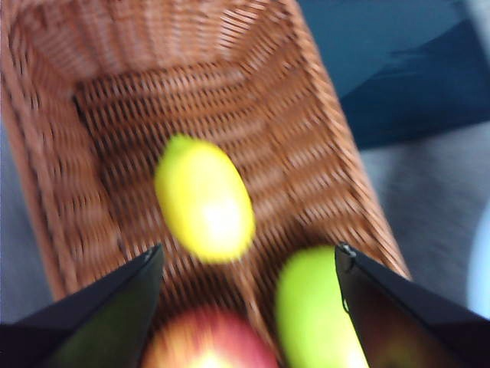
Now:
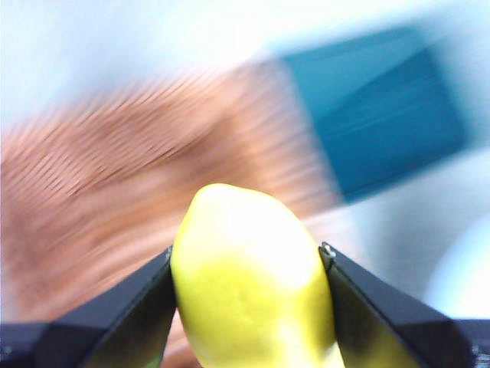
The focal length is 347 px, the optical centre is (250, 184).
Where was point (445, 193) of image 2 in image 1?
[454, 161]
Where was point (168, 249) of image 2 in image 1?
on the gripper
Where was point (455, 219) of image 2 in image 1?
[460, 187]
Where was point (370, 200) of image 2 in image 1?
[385, 155]
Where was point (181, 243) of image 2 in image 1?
moved
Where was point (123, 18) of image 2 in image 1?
out of view
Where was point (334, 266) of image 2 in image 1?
on the gripper
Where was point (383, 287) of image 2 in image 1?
on the gripper
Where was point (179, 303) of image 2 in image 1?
on the gripper
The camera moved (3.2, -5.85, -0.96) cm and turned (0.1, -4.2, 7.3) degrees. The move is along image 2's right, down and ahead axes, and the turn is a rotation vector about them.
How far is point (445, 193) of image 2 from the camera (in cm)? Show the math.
Match in image 1: (454, 161)
Lens distortion: small
Corrected for the turn = (454, 161) rotated by (-0.1, 4.2, -7.3) degrees = (485, 132)
Shift in y = 132 - 193 = -61 px
Pixels from centre = 132 - 184 = -52 px
Depth = (focal length * move down - pixels from centre * move ahead) / shift = (347 * (-5.85) - (-52) * (-0.96)) / (-61) = (-2029.95 - 49.92) / (-61) = -2079.87 / (-61) = 34.1 cm
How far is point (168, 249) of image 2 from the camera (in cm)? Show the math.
Match in image 1: it moves with the camera, so can't triangulate
Depth by eye ≈ 12.4 cm
